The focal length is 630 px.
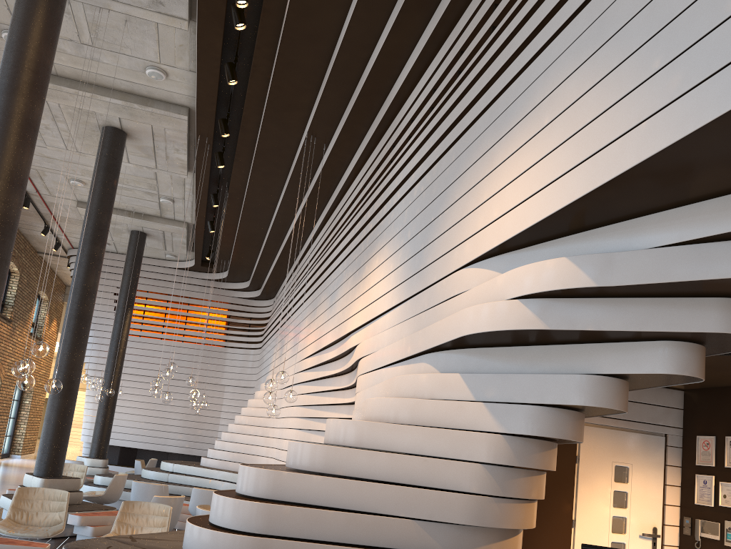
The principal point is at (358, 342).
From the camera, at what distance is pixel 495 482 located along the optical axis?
143 inches

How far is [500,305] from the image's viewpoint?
11.5 feet

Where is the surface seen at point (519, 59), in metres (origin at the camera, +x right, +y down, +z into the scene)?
(0.98, -1.72, 3.82)

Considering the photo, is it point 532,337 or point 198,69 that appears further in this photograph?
point 198,69

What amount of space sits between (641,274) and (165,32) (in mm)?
6635

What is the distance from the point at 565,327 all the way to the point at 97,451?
1294 centimetres

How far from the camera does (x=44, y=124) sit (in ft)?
32.3

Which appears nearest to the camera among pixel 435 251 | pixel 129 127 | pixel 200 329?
pixel 435 251

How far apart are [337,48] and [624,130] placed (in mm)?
4614

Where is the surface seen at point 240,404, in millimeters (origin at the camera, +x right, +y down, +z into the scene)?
(-3187, 1690, 17108)

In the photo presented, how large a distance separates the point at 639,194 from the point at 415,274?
248cm

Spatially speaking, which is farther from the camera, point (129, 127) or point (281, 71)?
point (129, 127)

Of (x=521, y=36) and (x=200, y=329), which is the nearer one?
(x=521, y=36)

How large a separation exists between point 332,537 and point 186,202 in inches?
423

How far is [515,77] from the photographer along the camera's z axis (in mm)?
3880

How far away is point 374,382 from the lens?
5736 millimetres

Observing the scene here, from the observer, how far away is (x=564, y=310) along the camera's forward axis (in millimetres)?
3276

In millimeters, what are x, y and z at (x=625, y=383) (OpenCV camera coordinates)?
(1458, 222, 3430)

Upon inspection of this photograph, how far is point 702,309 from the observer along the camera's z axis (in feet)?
9.78

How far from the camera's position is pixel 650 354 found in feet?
10.6

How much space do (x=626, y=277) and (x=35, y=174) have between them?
41.0ft

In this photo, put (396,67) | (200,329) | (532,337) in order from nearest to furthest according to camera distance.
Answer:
1. (532,337)
2. (396,67)
3. (200,329)

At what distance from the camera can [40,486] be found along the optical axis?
28.2 feet
